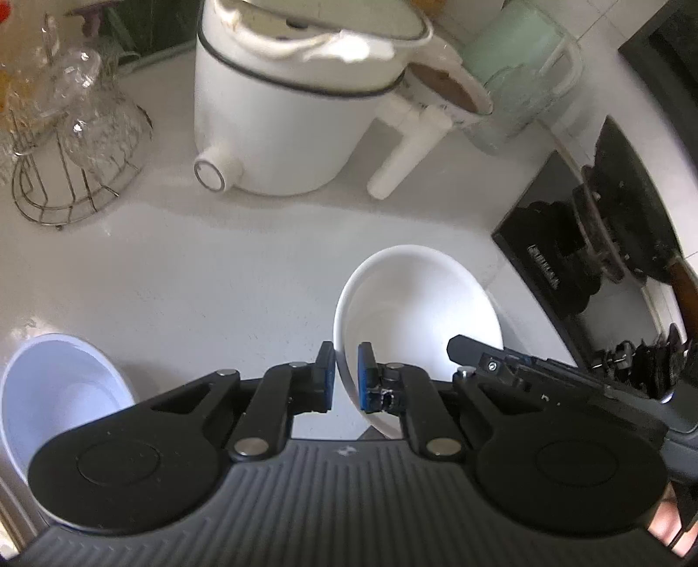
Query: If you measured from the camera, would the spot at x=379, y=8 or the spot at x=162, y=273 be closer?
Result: The spot at x=379, y=8
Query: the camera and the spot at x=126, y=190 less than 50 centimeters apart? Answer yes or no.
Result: Yes
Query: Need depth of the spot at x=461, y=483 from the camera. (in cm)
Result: 4.9 centimeters
